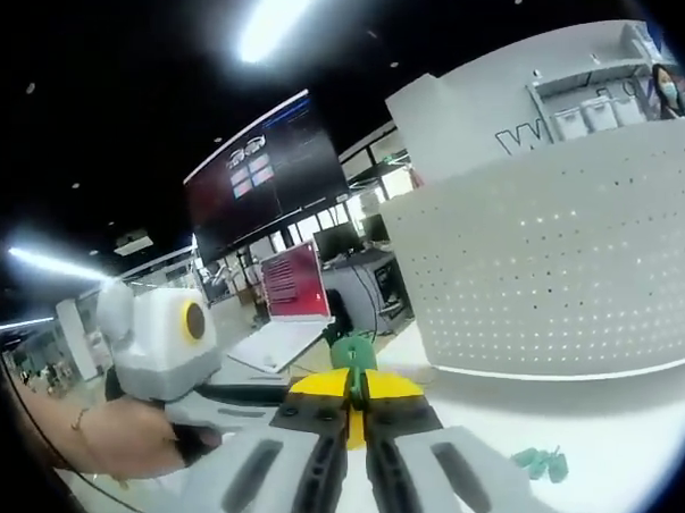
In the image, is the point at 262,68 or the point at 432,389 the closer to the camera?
the point at 432,389

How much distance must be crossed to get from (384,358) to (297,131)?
66.1cm

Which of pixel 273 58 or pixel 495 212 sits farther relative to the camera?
pixel 273 58

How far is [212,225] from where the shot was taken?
0.739 m

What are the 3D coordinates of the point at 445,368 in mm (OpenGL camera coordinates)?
(223, -245, -450)

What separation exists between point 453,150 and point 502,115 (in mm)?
756

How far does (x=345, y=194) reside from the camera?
1.920 ft

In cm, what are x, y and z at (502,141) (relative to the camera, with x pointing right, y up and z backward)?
(172.1, 126.4, -196.6)

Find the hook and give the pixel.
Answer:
(354,358)

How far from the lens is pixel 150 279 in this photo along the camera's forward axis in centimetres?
455.9

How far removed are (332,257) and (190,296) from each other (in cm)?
294.5

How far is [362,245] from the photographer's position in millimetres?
3185

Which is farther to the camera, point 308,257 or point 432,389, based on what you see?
point 308,257

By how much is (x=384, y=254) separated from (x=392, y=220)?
2.199m

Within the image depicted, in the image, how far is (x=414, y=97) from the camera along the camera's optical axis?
2396 mm

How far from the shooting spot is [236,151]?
65.7cm

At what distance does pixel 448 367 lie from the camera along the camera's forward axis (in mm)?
448

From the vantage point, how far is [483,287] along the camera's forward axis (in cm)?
33.1
